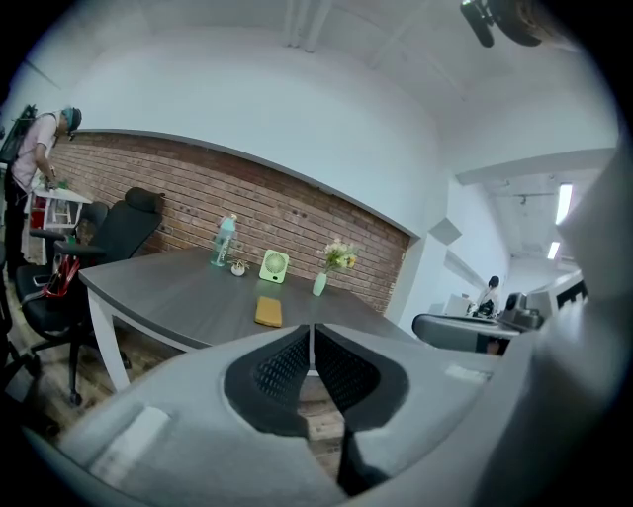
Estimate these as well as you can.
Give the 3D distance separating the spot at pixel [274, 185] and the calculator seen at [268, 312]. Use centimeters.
Roughly 88.7 cm in a straight line.
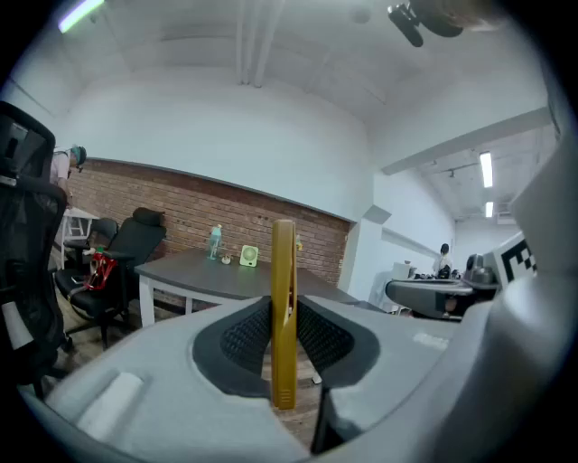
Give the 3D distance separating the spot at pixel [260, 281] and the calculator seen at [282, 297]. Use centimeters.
Roughly 75.8 cm in a straight line.
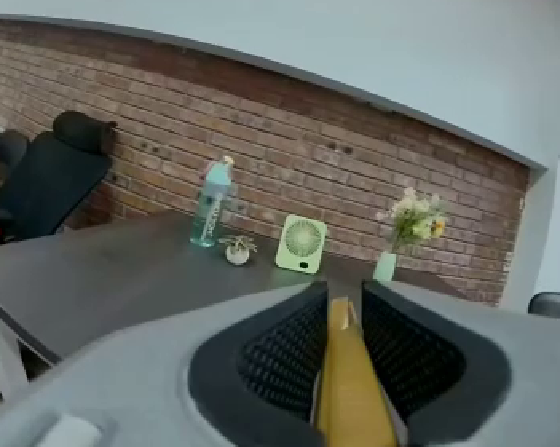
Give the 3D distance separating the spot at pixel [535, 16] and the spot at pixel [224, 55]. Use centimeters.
Roughly 187.7 cm in a straight line.
